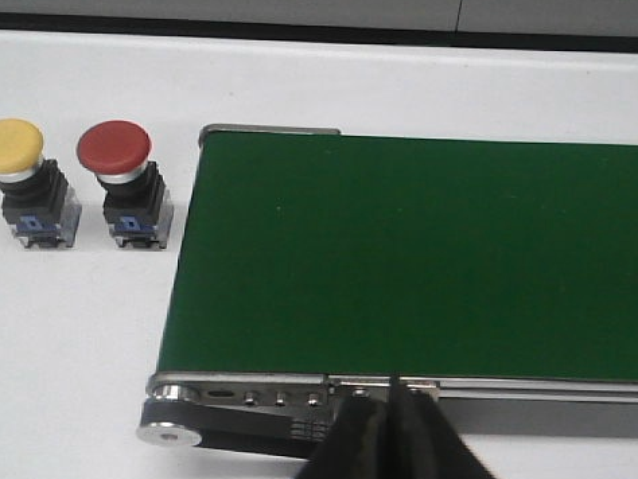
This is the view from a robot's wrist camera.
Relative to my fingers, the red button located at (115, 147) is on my left.
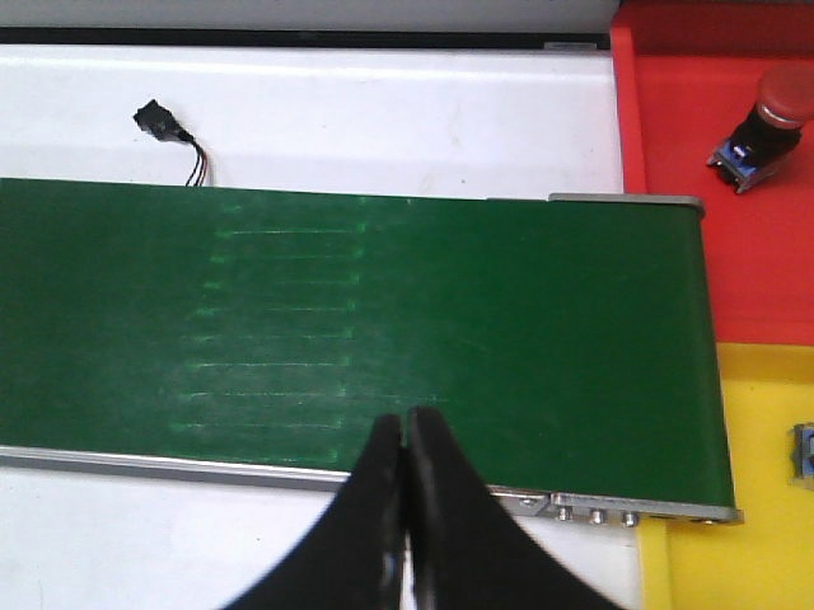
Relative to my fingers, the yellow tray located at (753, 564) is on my right.
